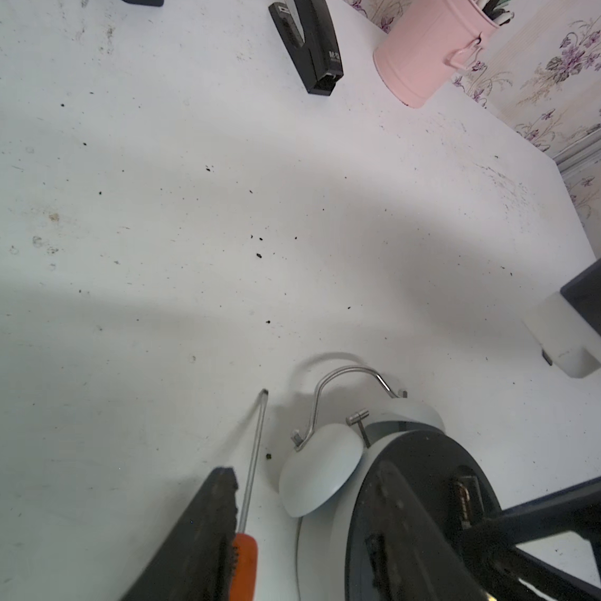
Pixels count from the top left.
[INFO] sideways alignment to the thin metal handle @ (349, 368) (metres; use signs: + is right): 0.031
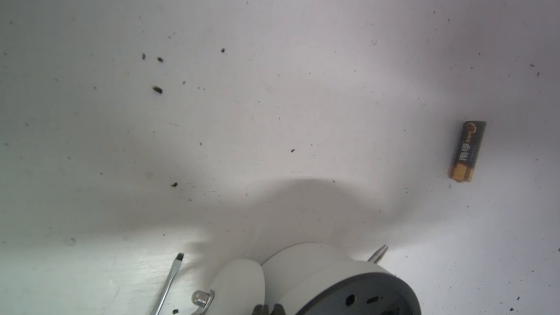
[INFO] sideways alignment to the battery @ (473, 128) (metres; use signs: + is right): 0.172
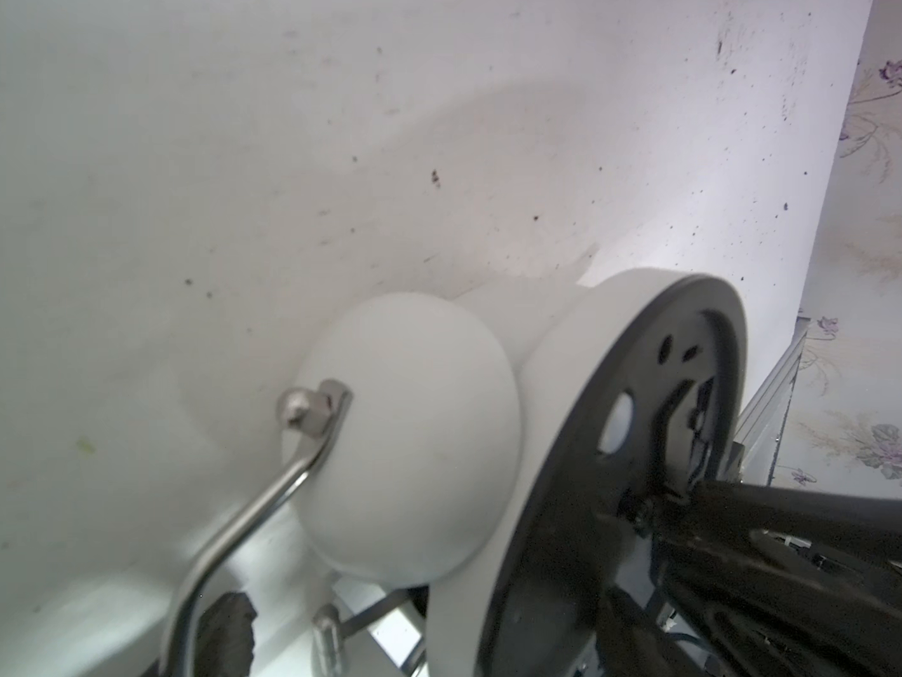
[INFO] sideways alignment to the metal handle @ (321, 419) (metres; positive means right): -0.018
